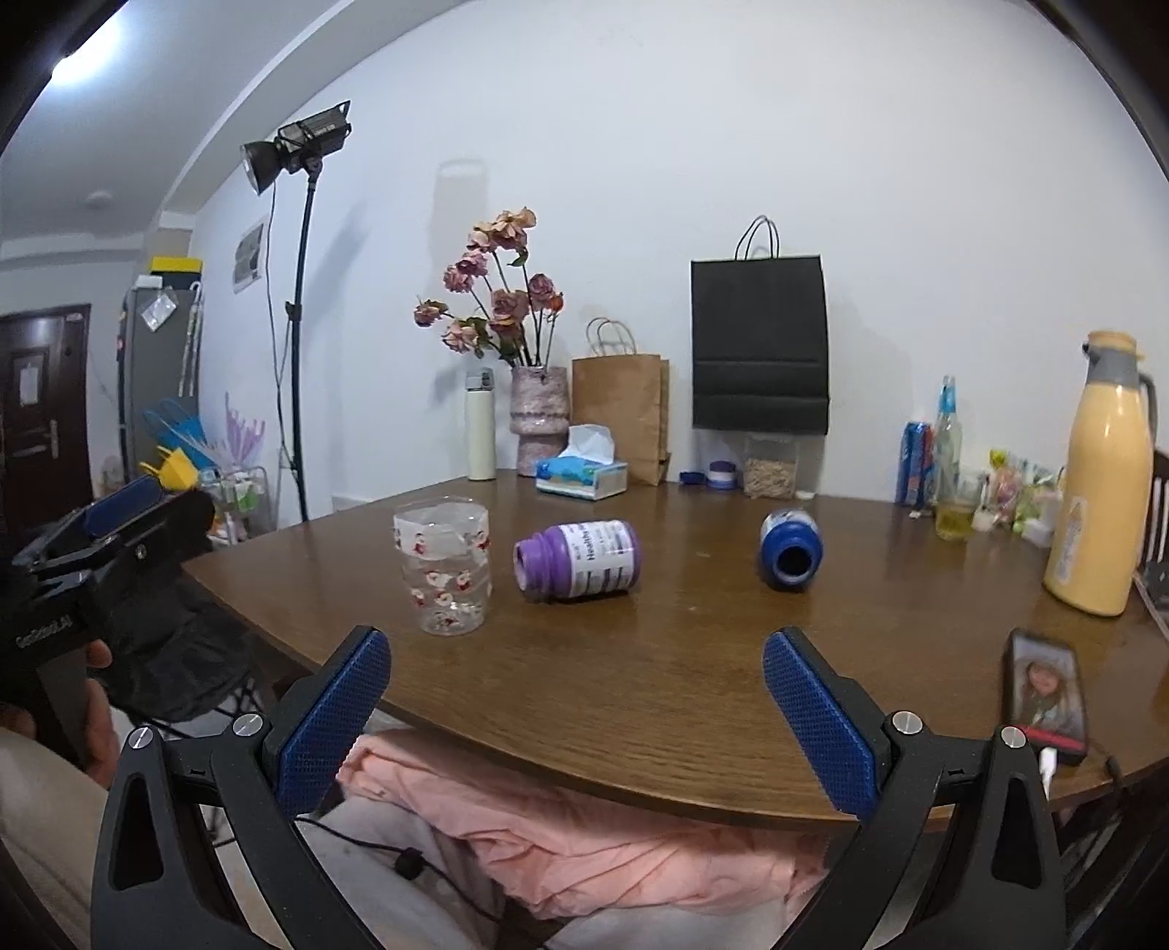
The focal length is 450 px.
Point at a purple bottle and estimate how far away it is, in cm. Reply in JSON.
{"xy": [578, 561], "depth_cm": 36.2}
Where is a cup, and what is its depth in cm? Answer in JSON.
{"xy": [443, 568], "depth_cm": 29.9}
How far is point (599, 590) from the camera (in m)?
0.378
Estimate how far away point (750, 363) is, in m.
0.729
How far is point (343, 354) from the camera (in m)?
1.324
